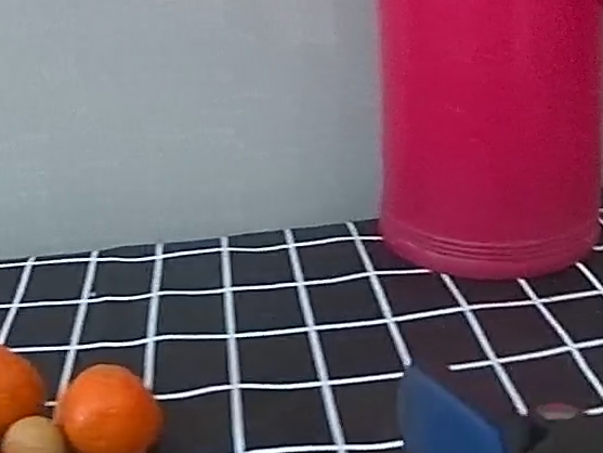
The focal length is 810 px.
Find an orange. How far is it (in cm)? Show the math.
Pixel: (106, 415)
Edges: (72, 445), (146, 389)
Size in the image = sqrt((146 - 72)**2 + (445 - 389)**2) = 93 px
Real size ~ 3.6 cm
Depth = focal length * real size / size in the image = 810 * 3.6 / 93 = 31.4 cm
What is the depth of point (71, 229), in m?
0.533
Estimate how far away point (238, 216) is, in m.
0.529
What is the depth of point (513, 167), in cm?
39.5
